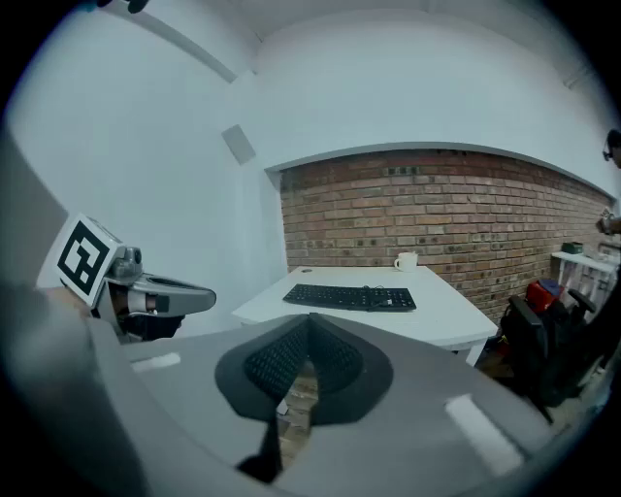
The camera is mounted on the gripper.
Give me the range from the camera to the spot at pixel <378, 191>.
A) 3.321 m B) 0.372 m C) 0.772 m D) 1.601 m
C
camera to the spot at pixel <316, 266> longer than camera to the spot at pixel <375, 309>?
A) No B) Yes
B
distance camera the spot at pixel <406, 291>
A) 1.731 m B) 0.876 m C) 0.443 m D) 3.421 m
C
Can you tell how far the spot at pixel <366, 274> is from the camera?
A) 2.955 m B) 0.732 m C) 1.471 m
B
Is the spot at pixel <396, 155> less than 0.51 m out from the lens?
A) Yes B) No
B
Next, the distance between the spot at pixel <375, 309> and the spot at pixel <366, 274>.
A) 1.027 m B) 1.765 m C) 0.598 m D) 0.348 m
D
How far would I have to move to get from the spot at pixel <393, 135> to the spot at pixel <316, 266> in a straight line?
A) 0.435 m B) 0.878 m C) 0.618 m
B
